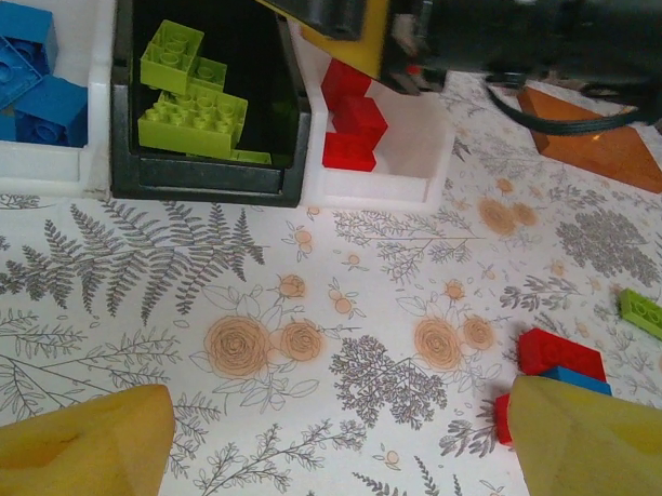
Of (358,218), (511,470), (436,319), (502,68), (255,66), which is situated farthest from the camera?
(255,66)

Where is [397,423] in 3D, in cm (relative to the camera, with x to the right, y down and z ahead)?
(4.3, 11.2, 26.8)

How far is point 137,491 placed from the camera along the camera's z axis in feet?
0.26

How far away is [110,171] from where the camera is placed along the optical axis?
0.815 ft

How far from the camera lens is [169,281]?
0.871 feet

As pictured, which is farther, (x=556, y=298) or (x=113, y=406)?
(x=556, y=298)

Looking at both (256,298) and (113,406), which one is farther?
(256,298)

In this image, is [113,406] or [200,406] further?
[200,406]

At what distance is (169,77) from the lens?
11.83 inches

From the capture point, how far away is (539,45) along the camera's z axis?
17.6 centimetres

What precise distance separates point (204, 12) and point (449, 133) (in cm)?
21.6

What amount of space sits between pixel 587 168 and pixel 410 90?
0.41m

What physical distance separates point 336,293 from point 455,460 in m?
0.13

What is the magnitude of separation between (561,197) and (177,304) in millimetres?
440

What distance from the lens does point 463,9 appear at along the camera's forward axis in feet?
0.58

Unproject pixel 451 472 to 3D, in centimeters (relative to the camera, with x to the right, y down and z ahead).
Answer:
(7.6, 14.2, 26.3)

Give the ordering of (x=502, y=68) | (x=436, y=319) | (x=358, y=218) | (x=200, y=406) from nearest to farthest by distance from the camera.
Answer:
1. (x=502, y=68)
2. (x=200, y=406)
3. (x=436, y=319)
4. (x=358, y=218)

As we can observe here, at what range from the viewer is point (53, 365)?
21.8 centimetres

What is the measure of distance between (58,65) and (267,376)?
0.28m

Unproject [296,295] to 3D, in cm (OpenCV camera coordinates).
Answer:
(-2.4, 3.3, 29.3)

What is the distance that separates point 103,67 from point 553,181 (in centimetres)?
47.6

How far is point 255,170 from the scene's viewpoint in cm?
28.2

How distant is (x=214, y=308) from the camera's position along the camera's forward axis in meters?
0.27
